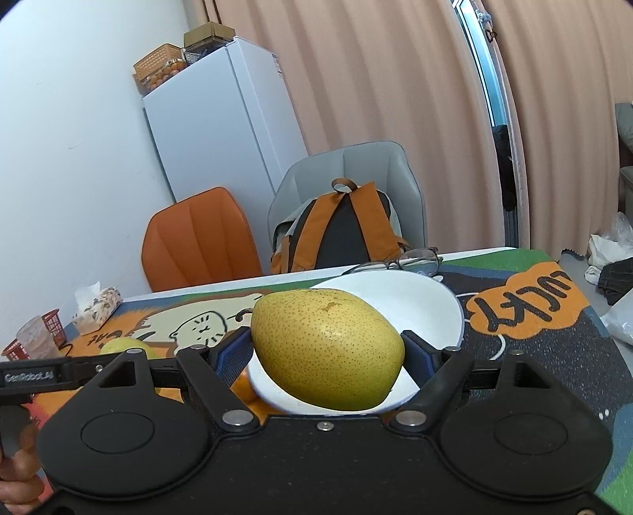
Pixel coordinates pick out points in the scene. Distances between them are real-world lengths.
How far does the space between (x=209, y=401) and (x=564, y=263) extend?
1909 mm

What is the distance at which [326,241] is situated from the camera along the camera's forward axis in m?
0.712

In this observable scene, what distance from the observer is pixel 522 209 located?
1268 mm

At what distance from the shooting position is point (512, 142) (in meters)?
1.149

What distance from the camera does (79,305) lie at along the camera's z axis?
0.528m

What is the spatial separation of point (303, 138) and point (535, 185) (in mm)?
1229

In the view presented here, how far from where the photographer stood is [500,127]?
1225 millimetres

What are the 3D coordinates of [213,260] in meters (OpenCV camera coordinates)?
(-0.441, -0.004, 1.109)

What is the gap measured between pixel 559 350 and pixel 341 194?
647mm

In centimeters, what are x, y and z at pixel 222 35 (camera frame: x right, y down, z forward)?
(-43.4, -95.5, 92.0)

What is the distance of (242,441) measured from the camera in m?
0.049

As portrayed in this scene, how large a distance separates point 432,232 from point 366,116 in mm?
677

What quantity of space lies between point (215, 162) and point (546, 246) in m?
1.731

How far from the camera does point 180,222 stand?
1.086 meters

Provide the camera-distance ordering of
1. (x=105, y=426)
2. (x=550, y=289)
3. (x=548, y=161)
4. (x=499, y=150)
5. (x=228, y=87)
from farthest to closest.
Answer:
(x=499, y=150) → (x=548, y=161) → (x=228, y=87) → (x=550, y=289) → (x=105, y=426)

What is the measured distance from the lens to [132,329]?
1.626 feet

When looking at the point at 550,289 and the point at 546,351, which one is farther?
the point at 550,289

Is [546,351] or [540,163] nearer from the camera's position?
[546,351]

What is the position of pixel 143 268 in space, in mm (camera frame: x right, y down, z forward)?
(-729, 29, 1021)

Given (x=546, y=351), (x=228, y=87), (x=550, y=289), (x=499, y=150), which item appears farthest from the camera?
(x=499, y=150)

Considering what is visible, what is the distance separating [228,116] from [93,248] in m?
0.705

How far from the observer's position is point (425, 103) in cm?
119.6
